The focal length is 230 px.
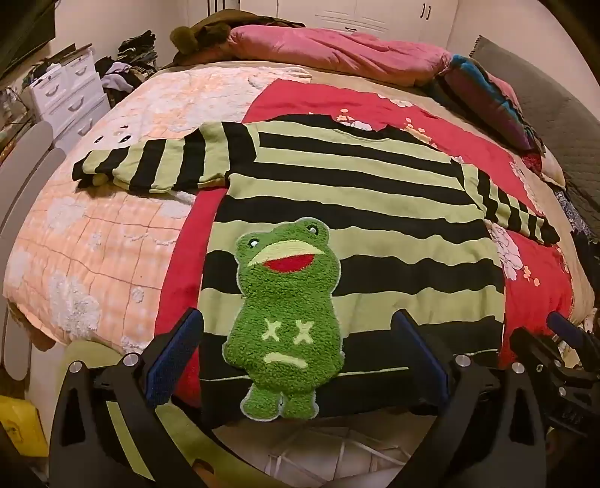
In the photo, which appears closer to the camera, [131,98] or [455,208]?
[455,208]

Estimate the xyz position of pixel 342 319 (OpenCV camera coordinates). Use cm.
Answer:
(4.2, 6.9, 21.1)

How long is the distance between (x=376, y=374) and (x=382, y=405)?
0.035 meters

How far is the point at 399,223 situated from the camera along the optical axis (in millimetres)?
295

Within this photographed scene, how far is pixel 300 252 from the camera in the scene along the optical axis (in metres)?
0.229

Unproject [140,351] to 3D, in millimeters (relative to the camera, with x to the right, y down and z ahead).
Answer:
(-173, 114, 191)

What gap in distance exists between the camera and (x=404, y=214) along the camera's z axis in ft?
1.014

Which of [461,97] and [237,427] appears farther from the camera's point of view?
[461,97]

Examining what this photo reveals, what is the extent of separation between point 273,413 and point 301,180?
11.37 inches

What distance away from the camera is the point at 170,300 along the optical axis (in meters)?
0.214

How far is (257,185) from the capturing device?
0.300 metres

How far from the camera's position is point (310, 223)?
0.261 metres

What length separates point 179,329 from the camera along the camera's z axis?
89 mm

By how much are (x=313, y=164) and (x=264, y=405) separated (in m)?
0.329

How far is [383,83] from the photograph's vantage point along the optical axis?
27.31 inches

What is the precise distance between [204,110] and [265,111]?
16.1 centimetres

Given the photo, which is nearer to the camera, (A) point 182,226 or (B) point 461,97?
(A) point 182,226
